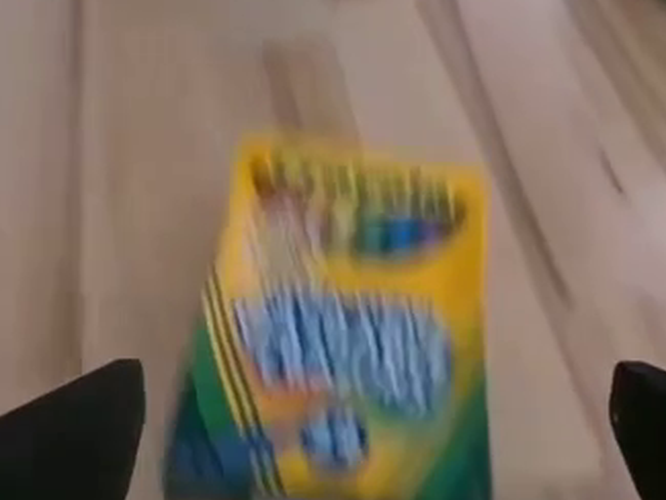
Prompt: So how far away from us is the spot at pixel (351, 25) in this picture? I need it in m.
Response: Around 0.270 meters.

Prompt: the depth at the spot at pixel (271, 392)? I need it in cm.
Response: Around 15.0 centimeters.

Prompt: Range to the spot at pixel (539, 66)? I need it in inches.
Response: Around 10.7 inches.

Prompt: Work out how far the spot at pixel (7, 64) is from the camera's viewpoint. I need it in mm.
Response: Around 231 millimeters.

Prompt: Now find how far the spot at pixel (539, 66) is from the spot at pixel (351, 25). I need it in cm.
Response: Around 7.8 centimeters.

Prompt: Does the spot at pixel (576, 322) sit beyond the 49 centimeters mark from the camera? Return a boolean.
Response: False

